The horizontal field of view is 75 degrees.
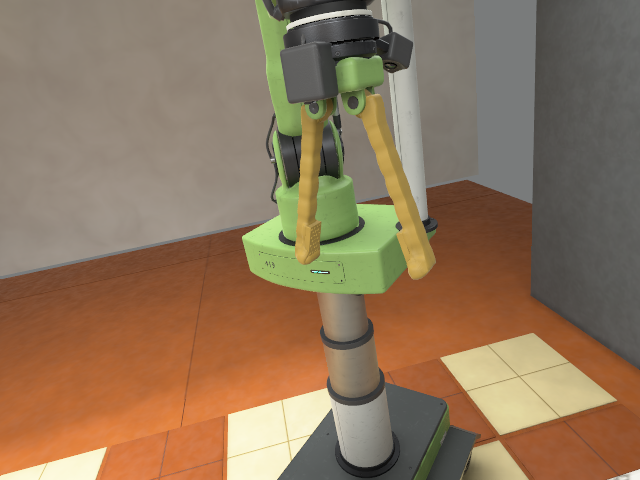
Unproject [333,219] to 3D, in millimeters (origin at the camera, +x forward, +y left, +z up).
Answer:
(890, -29, 43)

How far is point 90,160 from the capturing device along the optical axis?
3.987 m

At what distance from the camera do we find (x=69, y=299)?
3.350 metres

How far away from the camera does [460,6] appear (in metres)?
4.173

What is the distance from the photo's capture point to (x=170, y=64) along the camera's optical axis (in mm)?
3853

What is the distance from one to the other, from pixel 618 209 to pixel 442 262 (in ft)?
4.337

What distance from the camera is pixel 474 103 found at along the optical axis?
4.525 metres

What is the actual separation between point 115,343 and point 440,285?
204.2cm

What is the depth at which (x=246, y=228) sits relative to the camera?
4.328m

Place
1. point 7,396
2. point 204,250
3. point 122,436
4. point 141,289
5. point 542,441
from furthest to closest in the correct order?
point 204,250 → point 141,289 → point 7,396 → point 122,436 → point 542,441

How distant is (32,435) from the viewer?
194.0 cm

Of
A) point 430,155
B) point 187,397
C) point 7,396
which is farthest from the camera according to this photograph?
point 430,155

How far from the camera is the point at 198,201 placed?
14.121 ft

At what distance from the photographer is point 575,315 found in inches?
79.67

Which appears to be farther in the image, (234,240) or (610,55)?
(234,240)

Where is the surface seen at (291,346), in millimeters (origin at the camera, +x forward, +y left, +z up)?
(2264, 153, -573)

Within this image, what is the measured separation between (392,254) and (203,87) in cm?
364.9

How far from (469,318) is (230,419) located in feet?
4.286

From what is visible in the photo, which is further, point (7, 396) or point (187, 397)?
point (7, 396)

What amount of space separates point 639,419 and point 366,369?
113.2 centimetres

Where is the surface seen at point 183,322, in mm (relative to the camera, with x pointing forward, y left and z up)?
(2702, 877, -530)

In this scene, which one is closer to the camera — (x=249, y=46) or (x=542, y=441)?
(x=542, y=441)

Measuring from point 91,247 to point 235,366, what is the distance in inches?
112.23
